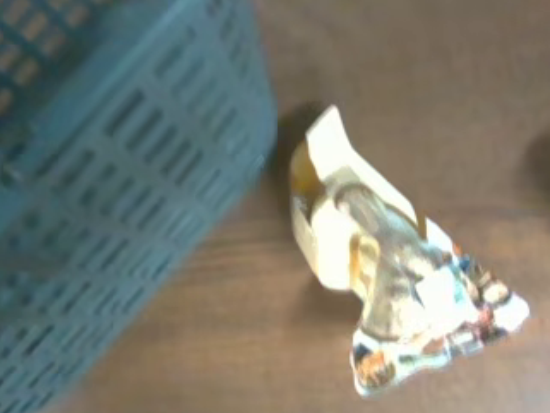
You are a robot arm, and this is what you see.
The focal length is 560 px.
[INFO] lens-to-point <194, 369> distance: 46 cm
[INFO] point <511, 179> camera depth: 44 cm
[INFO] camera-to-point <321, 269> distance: 41 cm
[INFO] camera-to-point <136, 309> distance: 46 cm
